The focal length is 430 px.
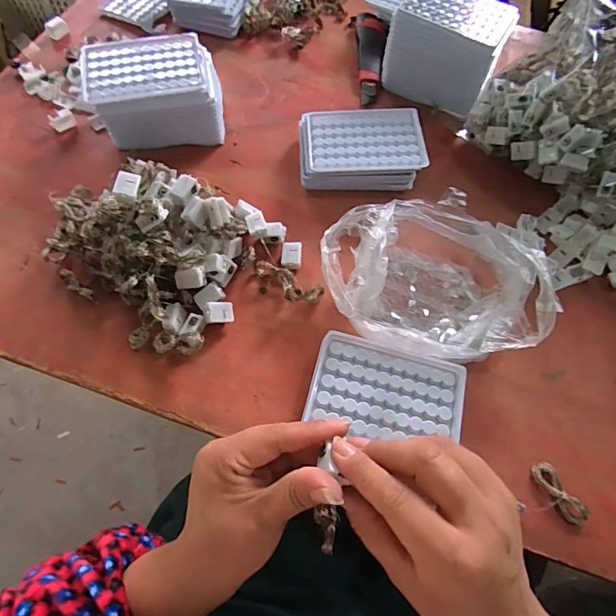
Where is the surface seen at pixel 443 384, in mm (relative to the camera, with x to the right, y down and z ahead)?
(121, 68, 386)

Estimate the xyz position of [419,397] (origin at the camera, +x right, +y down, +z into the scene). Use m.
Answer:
(0.098, 0.078, 0.379)

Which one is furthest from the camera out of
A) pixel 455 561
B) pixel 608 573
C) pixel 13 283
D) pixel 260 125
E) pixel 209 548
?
pixel 260 125

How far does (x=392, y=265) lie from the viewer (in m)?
0.47

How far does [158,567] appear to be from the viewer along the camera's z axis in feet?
0.85

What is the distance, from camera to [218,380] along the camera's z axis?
39.7 cm

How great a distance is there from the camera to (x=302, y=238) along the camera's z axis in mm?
463

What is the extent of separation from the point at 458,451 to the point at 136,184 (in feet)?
1.13

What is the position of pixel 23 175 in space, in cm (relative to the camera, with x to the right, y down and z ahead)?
(-32.4, -15.1, 49.1)

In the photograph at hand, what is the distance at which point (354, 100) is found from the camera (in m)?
0.58

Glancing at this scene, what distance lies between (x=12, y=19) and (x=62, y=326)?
1.11 meters

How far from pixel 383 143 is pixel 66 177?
36.4cm

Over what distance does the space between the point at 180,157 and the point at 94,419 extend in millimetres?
618

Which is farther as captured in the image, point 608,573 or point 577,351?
point 577,351

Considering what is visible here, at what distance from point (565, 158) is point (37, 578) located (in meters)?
0.59

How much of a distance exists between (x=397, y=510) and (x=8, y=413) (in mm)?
922

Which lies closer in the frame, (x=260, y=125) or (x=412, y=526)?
(x=412, y=526)

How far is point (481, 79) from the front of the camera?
0.51 m

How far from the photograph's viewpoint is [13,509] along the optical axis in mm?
806

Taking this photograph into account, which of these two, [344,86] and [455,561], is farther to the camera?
[344,86]

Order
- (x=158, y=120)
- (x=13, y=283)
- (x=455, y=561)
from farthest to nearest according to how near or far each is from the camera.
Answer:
1. (x=158, y=120)
2. (x=13, y=283)
3. (x=455, y=561)

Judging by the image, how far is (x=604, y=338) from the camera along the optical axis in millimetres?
443

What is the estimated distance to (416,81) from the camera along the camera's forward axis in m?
0.56
